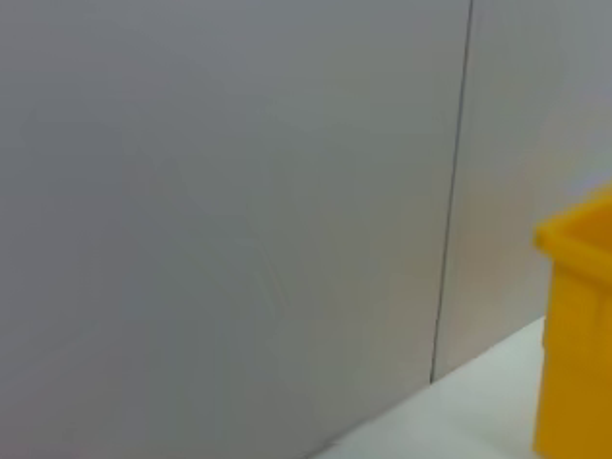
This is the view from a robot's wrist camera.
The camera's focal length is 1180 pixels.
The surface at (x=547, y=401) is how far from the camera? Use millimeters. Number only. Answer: 518
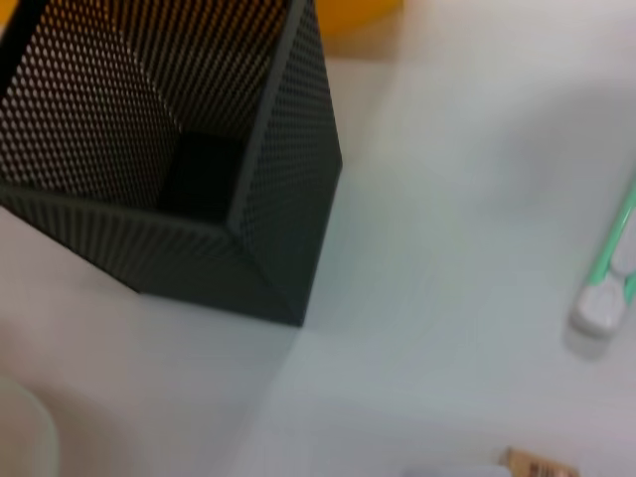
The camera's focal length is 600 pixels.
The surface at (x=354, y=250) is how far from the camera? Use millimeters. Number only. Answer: 236
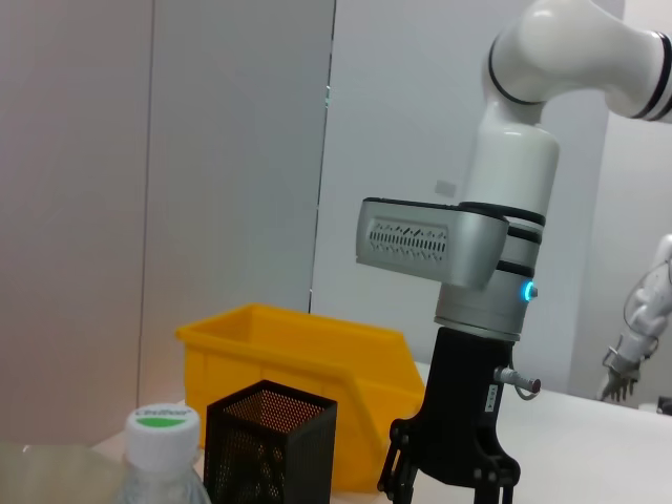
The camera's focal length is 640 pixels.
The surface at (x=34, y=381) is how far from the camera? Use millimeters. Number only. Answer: 541
